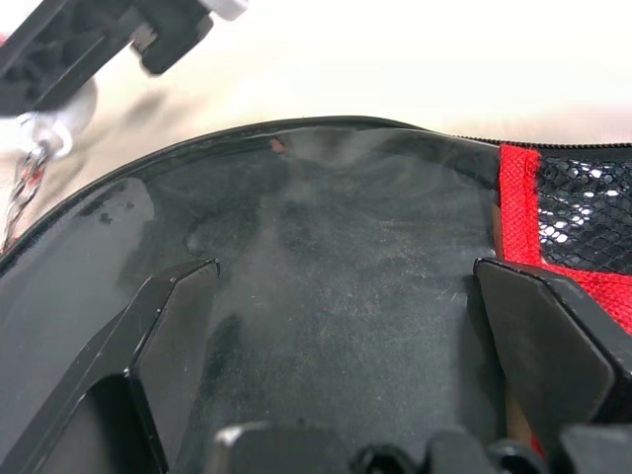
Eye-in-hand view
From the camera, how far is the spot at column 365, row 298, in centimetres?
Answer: Around 10.5 centimetres
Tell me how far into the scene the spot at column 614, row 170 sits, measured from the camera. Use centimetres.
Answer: Around 11.4 centimetres
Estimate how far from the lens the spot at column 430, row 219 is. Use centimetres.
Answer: Around 11.7 centimetres
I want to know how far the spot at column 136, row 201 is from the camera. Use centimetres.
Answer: Around 14.0 centimetres
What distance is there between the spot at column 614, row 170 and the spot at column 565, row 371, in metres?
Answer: Around 0.078 metres
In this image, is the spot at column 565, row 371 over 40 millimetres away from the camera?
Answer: Yes
